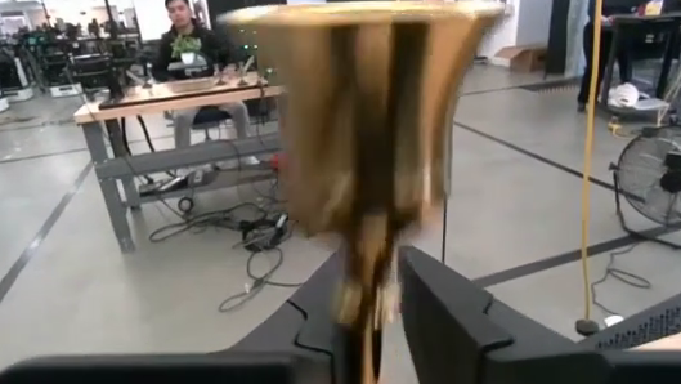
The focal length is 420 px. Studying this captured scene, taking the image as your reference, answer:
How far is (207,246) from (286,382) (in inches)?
100.17

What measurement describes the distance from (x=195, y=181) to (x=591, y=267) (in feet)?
7.564

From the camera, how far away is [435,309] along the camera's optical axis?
0.252 feet

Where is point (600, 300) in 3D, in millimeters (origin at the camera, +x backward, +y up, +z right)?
(-1829, -475, 1135)

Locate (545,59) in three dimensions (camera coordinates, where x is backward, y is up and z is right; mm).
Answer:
(-5827, 1844, 2857)

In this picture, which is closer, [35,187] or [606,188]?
[606,188]

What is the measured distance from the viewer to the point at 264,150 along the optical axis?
8.200ft

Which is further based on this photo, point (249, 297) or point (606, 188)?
point (606, 188)

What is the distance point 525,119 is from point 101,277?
13.421 ft

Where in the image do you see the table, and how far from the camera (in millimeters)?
[182,94], 2209 millimeters

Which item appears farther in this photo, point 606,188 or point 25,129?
point 25,129

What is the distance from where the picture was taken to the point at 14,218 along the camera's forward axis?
2.903 meters

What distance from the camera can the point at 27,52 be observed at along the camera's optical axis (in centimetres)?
485.2

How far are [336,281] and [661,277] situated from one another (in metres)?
2.411

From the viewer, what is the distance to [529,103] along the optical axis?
16.353 feet

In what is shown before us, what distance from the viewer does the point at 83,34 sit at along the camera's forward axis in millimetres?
4705

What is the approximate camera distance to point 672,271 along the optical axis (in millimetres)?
1988

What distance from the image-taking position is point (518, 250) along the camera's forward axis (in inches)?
87.51
